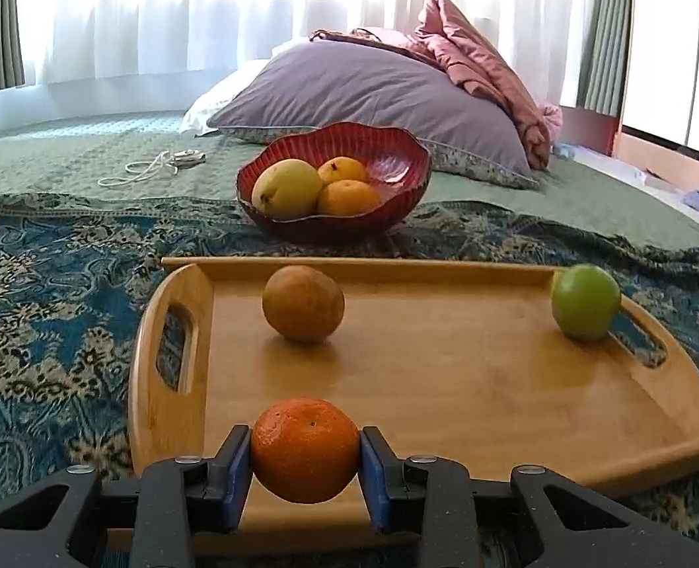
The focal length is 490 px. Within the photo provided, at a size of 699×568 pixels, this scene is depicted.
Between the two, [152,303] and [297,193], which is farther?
[297,193]

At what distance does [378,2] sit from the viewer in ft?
4.813

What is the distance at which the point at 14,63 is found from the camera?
123.5 centimetres

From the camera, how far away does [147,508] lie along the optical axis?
7.5cm

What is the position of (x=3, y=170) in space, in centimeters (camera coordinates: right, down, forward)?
(-66.3, -23.4, 76.8)

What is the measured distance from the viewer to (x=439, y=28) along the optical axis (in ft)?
3.730

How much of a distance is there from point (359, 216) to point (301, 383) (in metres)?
0.227

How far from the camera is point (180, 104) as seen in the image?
153.9 centimetres

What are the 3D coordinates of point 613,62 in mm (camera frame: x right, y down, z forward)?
(1012, -848, 1539)

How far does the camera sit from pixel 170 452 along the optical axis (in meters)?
0.196

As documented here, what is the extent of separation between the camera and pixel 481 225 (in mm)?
621

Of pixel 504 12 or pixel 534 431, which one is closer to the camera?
pixel 534 431

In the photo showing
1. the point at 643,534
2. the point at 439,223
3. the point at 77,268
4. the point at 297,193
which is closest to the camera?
the point at 643,534

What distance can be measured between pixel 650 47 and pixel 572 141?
0.548 metres

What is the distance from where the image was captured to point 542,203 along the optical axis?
2.670 ft

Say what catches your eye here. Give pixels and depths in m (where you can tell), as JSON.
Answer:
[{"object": "green bed", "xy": [46, 153]}, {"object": "tray", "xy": [443, 378], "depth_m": 0.299}, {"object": "tangerine", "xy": [304, 457], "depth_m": 0.125}]

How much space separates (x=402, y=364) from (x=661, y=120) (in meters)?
1.584

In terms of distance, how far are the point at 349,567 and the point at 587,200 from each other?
901 millimetres
